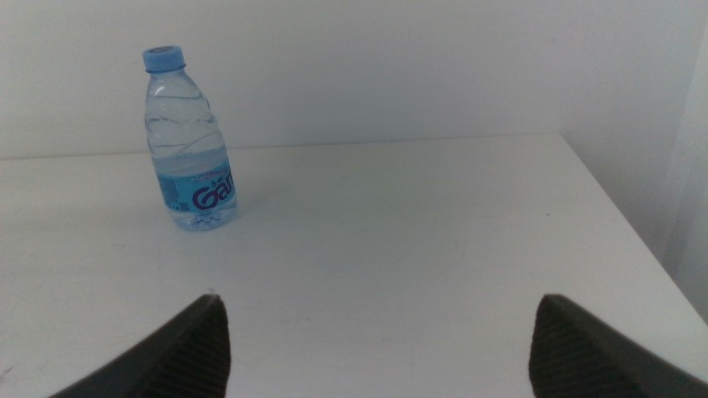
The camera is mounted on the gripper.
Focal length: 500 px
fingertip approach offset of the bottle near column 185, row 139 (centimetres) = 33
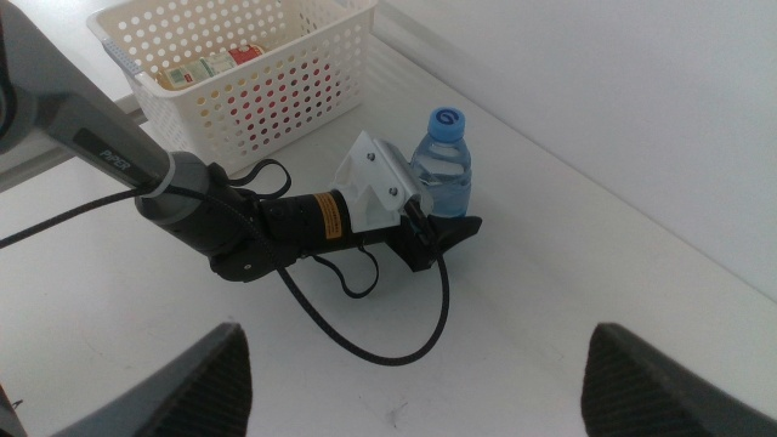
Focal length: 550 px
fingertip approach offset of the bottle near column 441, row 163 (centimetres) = 38
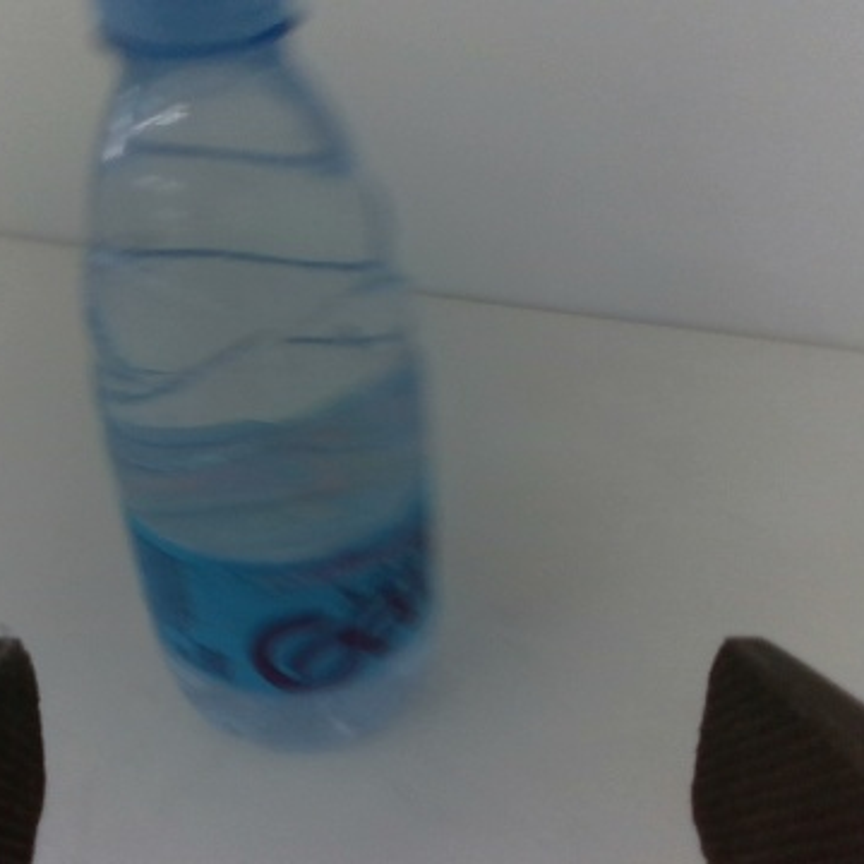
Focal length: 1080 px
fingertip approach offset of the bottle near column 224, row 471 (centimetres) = 8
